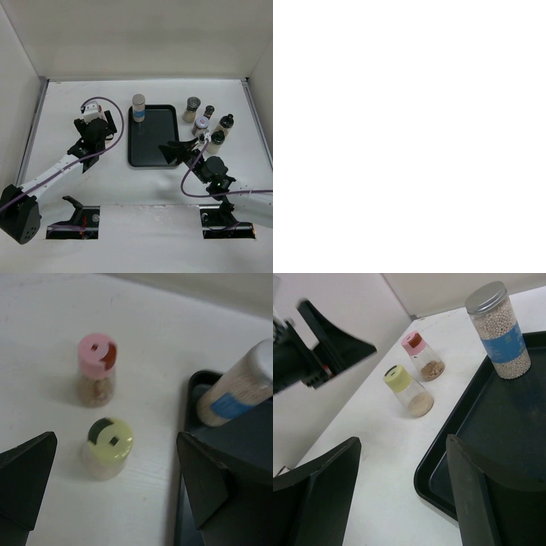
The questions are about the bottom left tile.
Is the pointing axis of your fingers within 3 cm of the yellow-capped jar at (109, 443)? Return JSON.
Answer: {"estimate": false}
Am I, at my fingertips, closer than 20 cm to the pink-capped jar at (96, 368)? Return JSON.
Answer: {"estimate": true}
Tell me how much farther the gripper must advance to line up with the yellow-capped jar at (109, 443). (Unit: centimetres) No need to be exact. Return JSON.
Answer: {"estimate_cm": 4}
